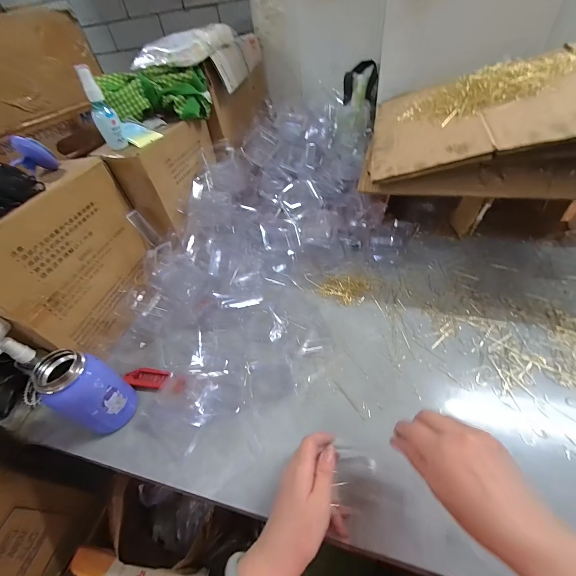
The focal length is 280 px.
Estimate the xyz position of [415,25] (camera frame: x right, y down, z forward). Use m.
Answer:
(0.291, -0.600, 0.633)

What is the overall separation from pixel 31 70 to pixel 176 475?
80.6cm

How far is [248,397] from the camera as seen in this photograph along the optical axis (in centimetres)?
43.4

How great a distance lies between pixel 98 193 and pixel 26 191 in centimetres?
10.3

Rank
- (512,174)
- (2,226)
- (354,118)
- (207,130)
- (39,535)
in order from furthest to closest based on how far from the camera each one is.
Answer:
(354,118) → (207,130) → (39,535) → (512,174) → (2,226)

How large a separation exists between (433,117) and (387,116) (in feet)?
0.379

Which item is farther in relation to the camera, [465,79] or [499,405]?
[465,79]

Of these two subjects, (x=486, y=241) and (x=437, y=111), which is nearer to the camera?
(x=437, y=111)

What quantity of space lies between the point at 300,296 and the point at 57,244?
1.359 feet

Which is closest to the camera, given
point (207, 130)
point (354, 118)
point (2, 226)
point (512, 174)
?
point (2, 226)

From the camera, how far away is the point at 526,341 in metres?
0.457

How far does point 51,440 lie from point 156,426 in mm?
169

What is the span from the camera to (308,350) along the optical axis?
486 mm

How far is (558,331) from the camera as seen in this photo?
46.4 centimetres

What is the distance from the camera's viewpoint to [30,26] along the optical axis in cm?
52.2

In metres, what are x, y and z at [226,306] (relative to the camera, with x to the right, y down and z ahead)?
(-0.123, 0.038, 0.552)

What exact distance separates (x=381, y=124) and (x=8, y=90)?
748 mm

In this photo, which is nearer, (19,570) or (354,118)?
(19,570)

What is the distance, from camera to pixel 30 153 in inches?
17.27

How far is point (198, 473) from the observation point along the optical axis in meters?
0.374

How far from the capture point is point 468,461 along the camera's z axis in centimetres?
22.6

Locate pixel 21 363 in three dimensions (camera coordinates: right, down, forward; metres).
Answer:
(-0.400, 0.113, 0.416)

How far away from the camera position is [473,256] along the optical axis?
2.012 ft
